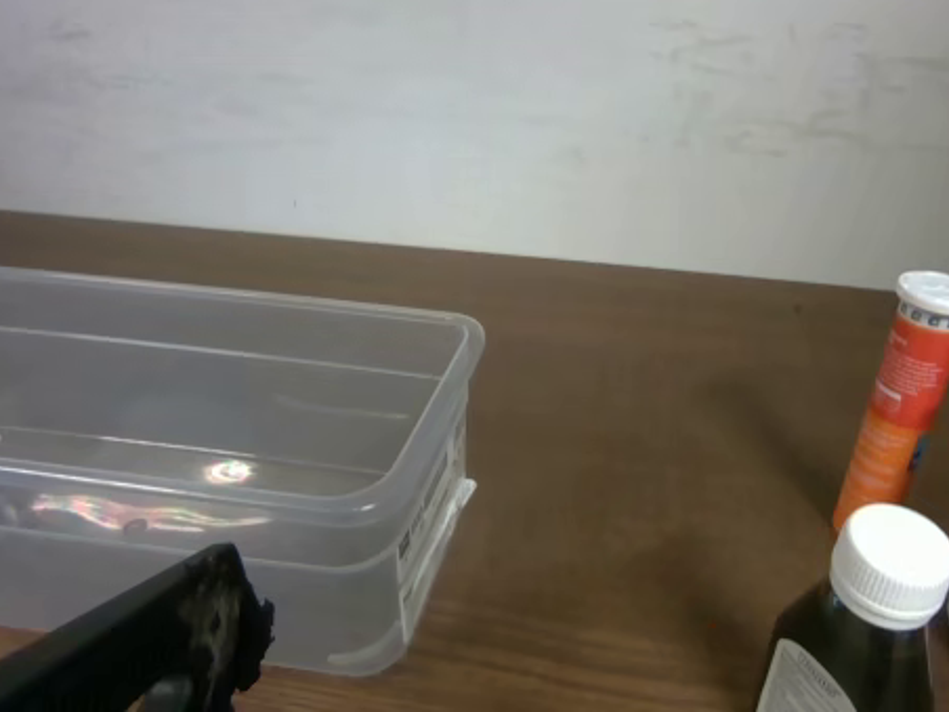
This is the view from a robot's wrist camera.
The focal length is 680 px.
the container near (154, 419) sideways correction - 226 millimetres left.
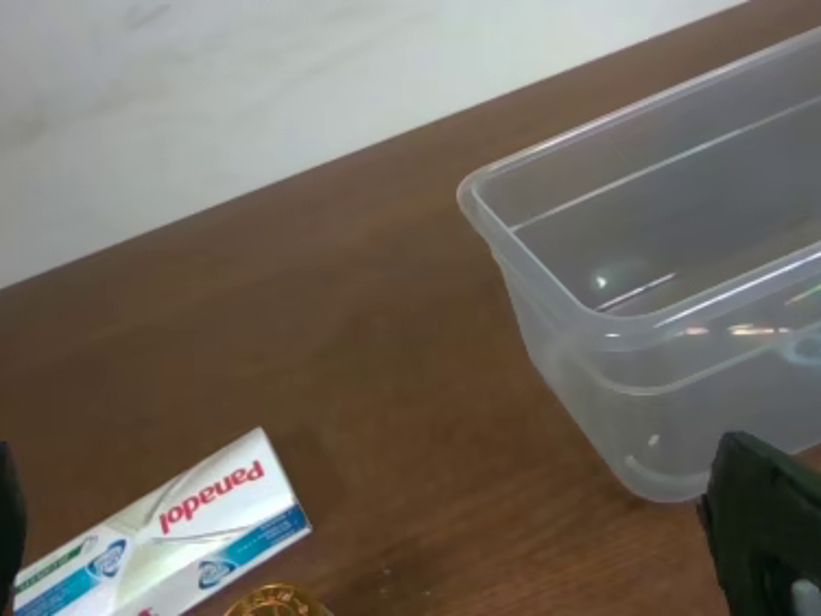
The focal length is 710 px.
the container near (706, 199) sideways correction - 157 millimetres right.
